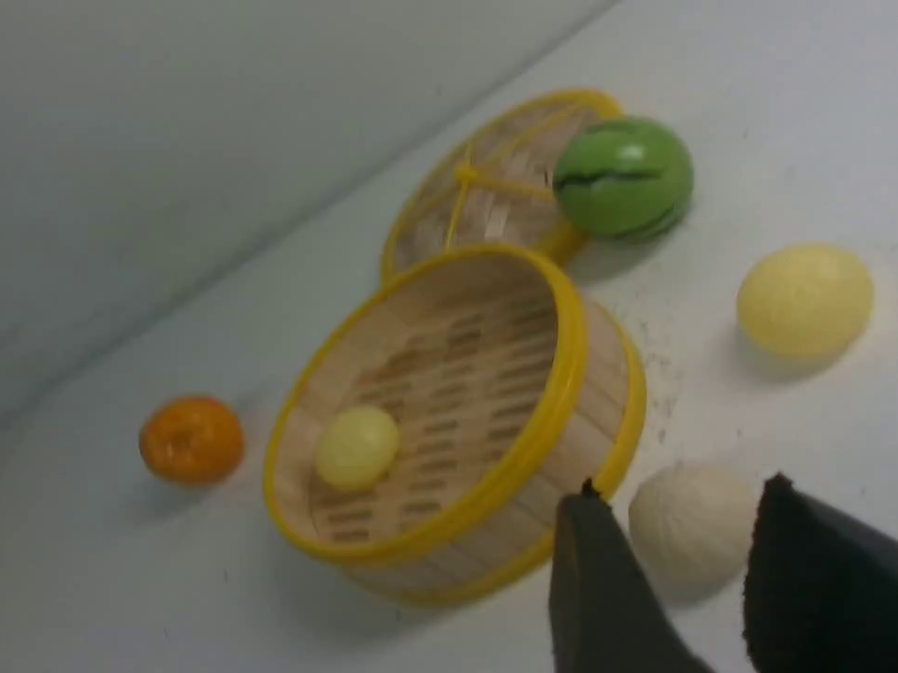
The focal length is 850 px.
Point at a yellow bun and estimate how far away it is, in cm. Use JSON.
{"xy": [807, 291], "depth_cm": 35.7}
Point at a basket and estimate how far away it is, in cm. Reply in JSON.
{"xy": [496, 361], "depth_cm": 48.7}
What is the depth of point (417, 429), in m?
0.50
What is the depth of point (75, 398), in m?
1.08
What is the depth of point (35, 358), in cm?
105.3
